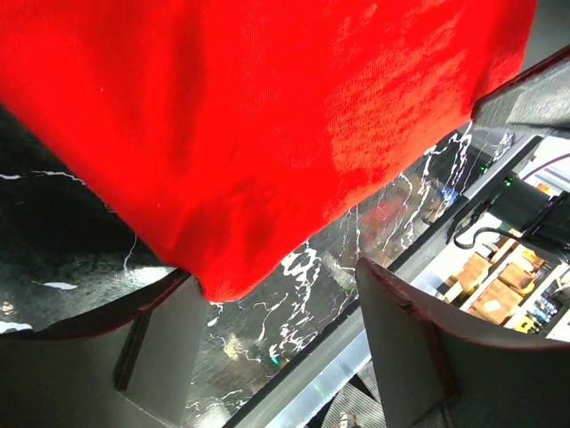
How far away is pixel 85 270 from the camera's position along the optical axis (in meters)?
0.111

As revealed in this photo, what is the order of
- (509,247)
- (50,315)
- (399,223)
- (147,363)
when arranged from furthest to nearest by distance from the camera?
(509,247), (399,223), (50,315), (147,363)

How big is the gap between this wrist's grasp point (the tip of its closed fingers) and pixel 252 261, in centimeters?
1.8

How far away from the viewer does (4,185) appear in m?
0.080

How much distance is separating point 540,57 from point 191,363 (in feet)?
0.686

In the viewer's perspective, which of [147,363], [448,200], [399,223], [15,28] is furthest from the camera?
[448,200]

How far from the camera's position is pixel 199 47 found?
0.081 meters

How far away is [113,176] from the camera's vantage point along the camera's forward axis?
0.089 metres

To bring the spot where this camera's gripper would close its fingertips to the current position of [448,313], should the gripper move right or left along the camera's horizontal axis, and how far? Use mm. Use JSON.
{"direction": "right", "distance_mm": 42}

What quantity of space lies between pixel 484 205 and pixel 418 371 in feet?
1.604

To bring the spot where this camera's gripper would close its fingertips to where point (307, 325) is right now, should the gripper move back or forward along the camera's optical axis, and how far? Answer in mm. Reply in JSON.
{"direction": "forward", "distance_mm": 171}

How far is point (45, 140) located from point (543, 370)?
0.102 meters

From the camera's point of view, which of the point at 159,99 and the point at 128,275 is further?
the point at 128,275

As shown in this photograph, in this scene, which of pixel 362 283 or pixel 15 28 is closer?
pixel 15 28

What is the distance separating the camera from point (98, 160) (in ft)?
0.278

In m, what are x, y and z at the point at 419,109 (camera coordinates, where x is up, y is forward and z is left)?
(0.042, 0.134, -0.052)

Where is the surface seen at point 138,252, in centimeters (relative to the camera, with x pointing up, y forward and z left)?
(-1.2, 12.2, 5.2)

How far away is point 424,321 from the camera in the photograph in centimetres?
7.8

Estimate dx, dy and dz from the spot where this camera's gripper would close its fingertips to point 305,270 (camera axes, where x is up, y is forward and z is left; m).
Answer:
(-0.017, 0.085, -0.015)

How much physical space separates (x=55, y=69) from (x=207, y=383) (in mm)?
231

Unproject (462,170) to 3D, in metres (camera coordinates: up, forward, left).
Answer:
(0.047, 0.348, -0.178)

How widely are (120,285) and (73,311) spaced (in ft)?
0.055

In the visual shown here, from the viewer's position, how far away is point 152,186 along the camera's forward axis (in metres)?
0.097

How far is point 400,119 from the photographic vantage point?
0.132 meters

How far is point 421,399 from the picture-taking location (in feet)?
0.246

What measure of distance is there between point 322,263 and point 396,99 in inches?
5.71
